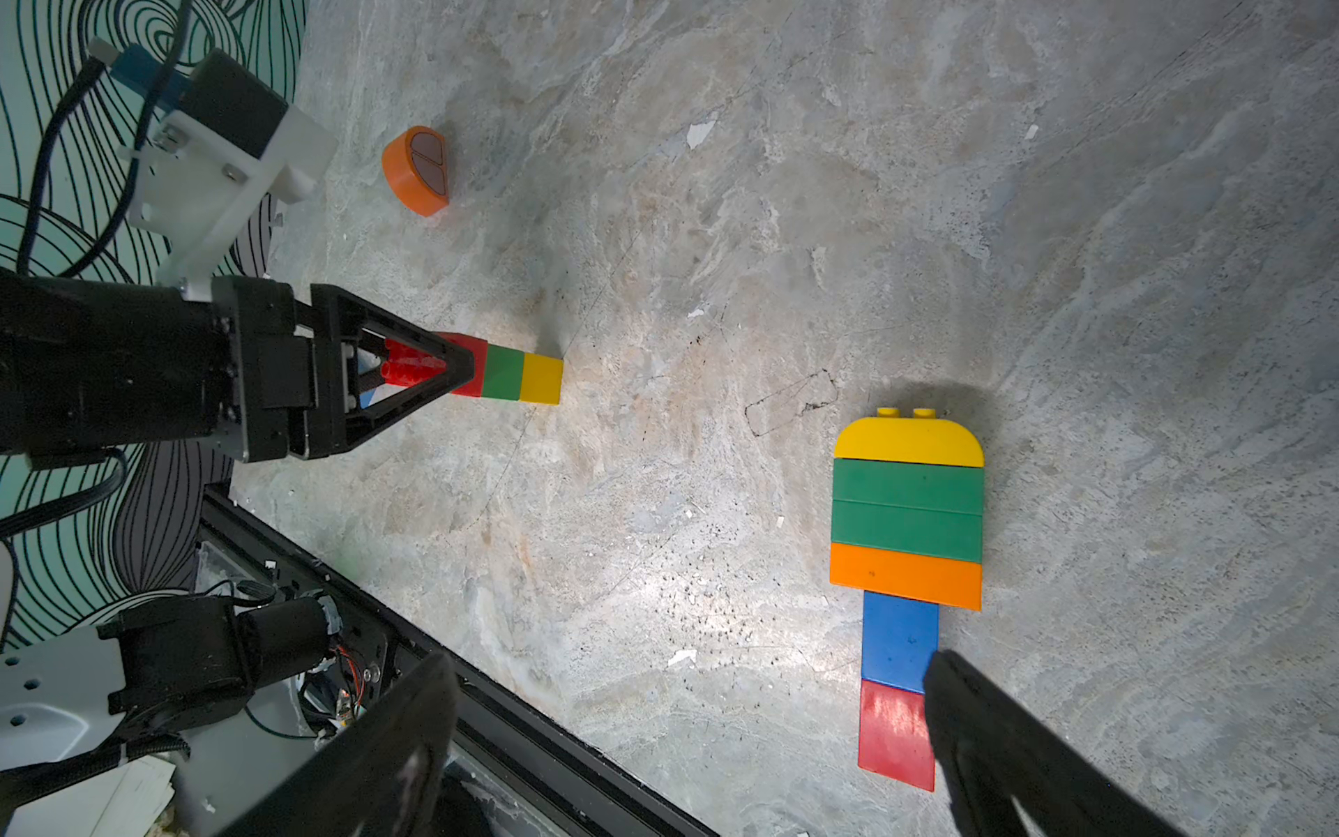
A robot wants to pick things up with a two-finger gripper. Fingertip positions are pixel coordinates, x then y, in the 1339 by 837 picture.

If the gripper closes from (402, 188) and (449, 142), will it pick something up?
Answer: Yes

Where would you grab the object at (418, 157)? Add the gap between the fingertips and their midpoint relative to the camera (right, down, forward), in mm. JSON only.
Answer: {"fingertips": [[424, 220], [432, 125]], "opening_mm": 82, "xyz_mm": [-228, -202, 423]}

